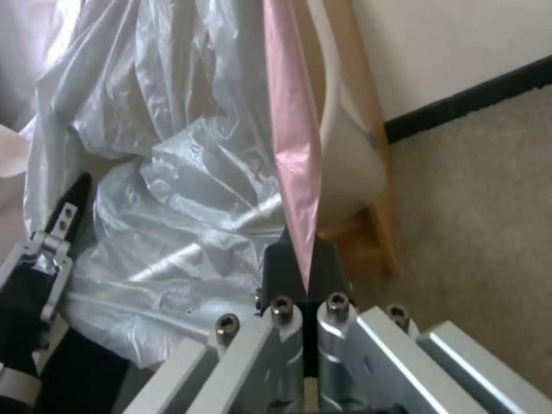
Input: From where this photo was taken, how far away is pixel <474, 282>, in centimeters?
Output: I'd say 52.2 centimeters.
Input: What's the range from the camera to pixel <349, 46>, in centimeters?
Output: Looks like 55.4 centimeters.
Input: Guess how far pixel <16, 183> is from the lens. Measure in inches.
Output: Its depth is about 14.1 inches.
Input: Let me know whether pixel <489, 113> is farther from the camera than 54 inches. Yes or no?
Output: No.
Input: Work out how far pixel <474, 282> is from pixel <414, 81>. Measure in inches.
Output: I'd say 15.2 inches.
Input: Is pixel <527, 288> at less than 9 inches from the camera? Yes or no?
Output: No.
